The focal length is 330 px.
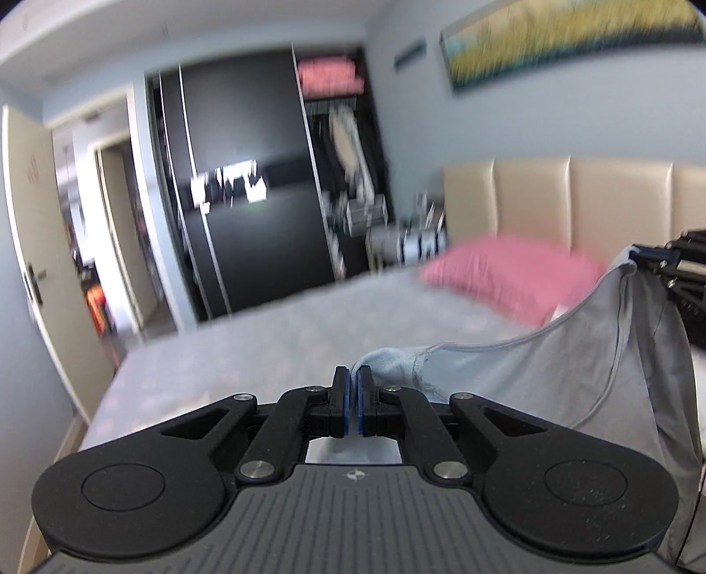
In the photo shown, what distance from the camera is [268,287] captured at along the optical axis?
98.72 inches

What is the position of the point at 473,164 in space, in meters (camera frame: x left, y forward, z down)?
(-0.637, 1.582, -0.697)

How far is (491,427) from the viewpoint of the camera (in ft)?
0.241

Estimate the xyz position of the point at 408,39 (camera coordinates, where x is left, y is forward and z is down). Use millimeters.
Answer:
(-368, 1723, -1737)

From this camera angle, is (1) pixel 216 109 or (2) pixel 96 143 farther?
(2) pixel 96 143

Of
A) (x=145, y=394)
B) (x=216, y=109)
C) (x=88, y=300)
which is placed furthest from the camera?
(x=88, y=300)

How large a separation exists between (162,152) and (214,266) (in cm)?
97.3

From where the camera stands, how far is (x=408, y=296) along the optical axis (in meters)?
1.443

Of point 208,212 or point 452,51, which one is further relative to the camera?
point 208,212

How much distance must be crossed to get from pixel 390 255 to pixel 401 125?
1028 millimetres

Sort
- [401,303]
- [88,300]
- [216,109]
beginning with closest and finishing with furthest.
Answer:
[401,303], [216,109], [88,300]

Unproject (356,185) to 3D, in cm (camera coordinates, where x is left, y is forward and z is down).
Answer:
(-2.1, 264.9, -91.2)

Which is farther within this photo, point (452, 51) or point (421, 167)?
point (421, 167)

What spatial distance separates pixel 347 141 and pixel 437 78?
39.60 inches

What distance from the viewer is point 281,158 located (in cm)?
228.9

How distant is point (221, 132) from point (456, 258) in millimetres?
1888

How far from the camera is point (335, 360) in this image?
1.028 metres

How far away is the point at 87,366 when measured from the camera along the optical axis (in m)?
1.686

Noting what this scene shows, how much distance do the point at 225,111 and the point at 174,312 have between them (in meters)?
1.559

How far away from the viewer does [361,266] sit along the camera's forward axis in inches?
109.76

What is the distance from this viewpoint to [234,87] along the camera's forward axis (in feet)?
6.509

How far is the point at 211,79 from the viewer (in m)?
1.896

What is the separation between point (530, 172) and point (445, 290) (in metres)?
0.664
